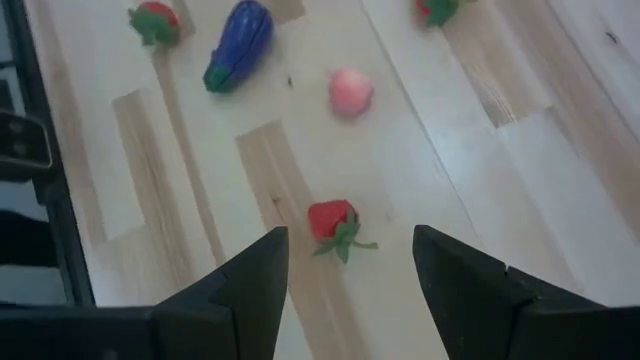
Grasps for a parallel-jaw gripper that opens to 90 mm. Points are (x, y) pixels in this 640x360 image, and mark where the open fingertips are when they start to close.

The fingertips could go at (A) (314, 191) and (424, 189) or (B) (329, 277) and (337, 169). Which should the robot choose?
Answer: B

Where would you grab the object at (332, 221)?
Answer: [[329, 261], [339, 184]]

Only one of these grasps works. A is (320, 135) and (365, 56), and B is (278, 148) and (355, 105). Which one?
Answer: A

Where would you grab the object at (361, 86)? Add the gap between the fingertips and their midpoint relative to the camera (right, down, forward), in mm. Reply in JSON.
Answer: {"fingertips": [[316, 101], [386, 94]], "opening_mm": 52, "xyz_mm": [22, -62, 241]}

